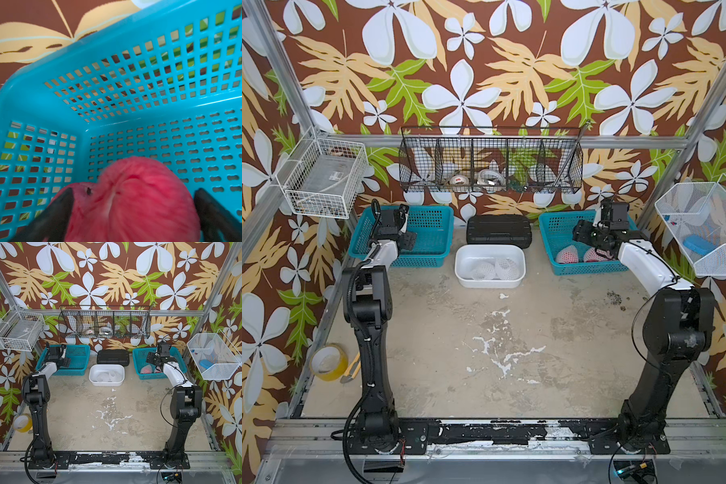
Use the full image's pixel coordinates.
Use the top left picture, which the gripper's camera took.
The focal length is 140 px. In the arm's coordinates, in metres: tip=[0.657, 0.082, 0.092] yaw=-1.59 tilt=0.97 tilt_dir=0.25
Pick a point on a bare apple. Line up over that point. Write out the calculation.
Bare apple: at (136, 209)
Where the gripper would land: (134, 196)
Offset right in the picture ≈ 0.009 m
Offset up in the picture ≈ -0.005 m
Picture right, in the arm's axes = (cos(yaw), sin(yaw)) = (cos(-1.59), sin(-1.59)) = (-0.019, -1.000)
Picture up, in the arm's axes = (-sin(yaw), cos(yaw)) = (1.000, -0.019)
Move = offset right · picture right + offset up · picture up = 0.009 · (-0.019, -1.000) + (-0.005) · (1.000, -0.019) = (-0.005, -0.009) m
New position = tip + move = (0.657, 0.082) + (-0.005, -0.009) = (0.652, 0.073) m
Length of the move = √((-0.005)² + (-0.009)²) = 0.010 m
Lined up before the move (within 0.02 m)? 0.010 < 0.02, so yes
